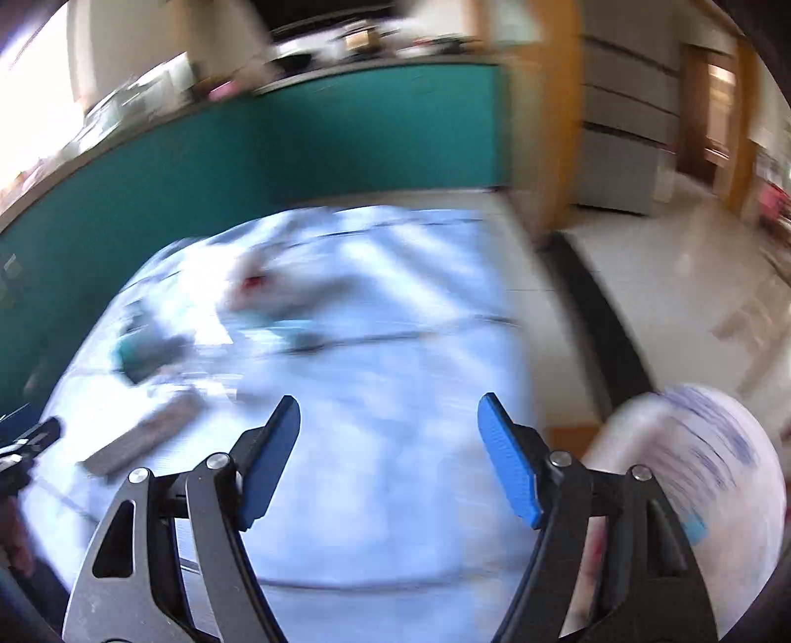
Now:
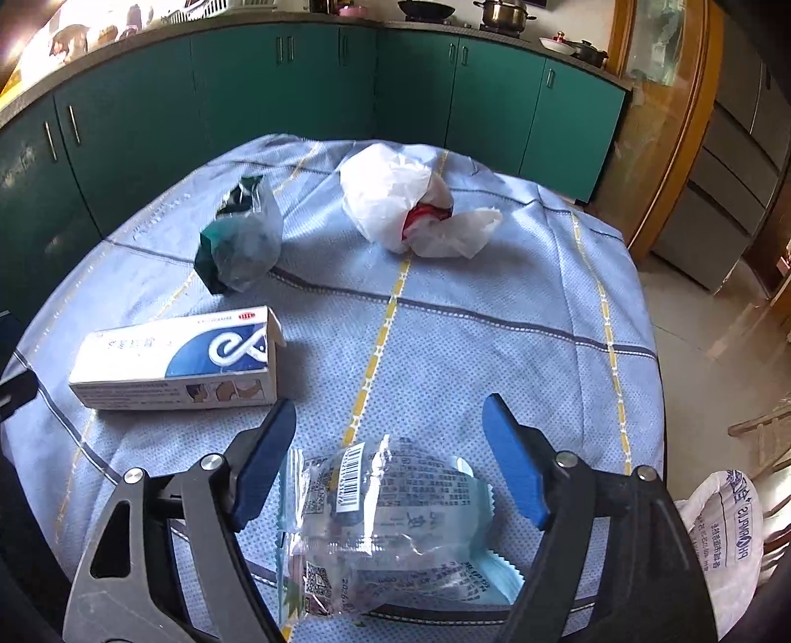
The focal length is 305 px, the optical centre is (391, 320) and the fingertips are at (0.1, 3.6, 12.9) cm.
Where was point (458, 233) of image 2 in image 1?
[287, 287]
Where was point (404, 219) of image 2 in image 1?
[241, 296]
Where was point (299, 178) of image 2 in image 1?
[184, 282]
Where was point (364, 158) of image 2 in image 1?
[205, 258]
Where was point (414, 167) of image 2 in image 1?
[238, 253]
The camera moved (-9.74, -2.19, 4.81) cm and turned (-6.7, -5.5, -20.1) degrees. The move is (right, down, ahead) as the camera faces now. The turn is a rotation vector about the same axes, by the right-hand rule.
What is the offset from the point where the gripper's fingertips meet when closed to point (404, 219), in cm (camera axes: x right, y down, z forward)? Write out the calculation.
Same point in image 1: (241, 296)
Lens distortion: too large to triangulate
Depth ≈ 18.6 cm
Right of the camera ≈ 0.8 cm
Down from the camera ≈ -6.4 cm
From the fingertips = (right, down, depth) - fingertips = (0.8, -6.4, 18.6) - (0.1, 3.6, 12.9) = (0.7, -10.0, 5.7) cm
If I closed now, would that point be between the fingertips? no
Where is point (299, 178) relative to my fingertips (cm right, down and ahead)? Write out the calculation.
Same point in image 1: (184, 282)
Lens distortion: too large to triangulate
Depth ≈ 29.0 cm
Right of the camera ≈ -9.8 cm
Down from the camera ≈ -15.2 cm
From the fingertips = (right, down, depth) - fingertips = (-9.8, -15.2, 29.0) - (0.1, 3.6, 12.9) = (-9.9, -18.8, 16.1) cm
If I closed now, would that point be between the fingertips? no
